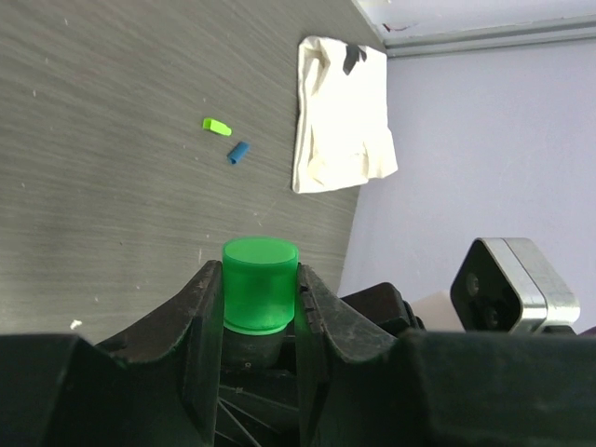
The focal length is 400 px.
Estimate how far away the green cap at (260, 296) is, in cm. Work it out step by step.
Physical size ≈ 3.4 cm
Opposite edges: (260, 237), (260, 334)
Size in pixels = 334 − 237 = 97 px
Distance from the camera = focal length × physical size / size in pixels = 400 × 3.4 / 97 = 14.0 cm
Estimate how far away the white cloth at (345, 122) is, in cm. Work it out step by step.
Physical size ≈ 22.6 cm
Opposite edges: (345, 43), (345, 186)
Size in pixels = 186 − 43 = 143 px
Distance from the camera = focal length × physical size / size in pixels = 400 × 22.6 / 143 = 63.2 cm
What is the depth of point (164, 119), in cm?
40.0
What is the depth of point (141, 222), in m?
0.398
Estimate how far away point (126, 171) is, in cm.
37.5
